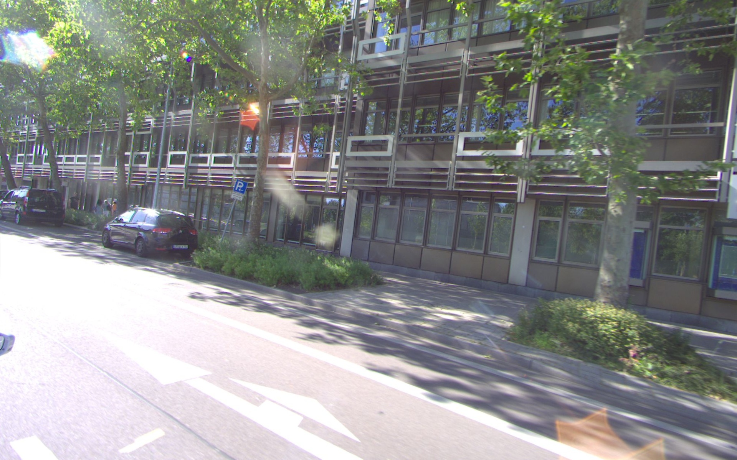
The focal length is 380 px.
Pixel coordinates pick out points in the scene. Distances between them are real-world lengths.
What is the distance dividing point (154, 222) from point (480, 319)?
415 inches

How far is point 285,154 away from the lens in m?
21.6

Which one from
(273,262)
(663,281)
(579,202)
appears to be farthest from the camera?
(579,202)

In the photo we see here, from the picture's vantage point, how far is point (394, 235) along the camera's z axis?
16.3m

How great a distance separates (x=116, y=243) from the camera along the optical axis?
1346cm

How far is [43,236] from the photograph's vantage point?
49.1 feet

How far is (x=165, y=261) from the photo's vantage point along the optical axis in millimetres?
12252

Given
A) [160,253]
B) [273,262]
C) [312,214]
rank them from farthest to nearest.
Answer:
[312,214] > [160,253] > [273,262]

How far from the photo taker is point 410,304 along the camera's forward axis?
9.22 metres

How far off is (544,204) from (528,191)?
2.25 metres

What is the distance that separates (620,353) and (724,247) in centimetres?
759

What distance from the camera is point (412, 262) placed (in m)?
15.5

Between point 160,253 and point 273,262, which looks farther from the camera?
point 160,253

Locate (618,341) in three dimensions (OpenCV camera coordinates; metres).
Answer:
(4.09, 1.61, 6.25)

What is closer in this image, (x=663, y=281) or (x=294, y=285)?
(x=294, y=285)

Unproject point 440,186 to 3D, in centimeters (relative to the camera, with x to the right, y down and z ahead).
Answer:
(282, -205, 1513)

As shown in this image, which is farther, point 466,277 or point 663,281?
point 466,277

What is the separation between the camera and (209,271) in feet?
35.1

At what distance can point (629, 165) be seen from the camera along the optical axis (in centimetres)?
582

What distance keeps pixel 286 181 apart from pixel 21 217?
1282cm

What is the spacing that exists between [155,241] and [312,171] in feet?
35.8

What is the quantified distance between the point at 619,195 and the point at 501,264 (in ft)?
24.0

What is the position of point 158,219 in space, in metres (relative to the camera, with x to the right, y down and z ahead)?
(-6.97, -0.66, 12.45)
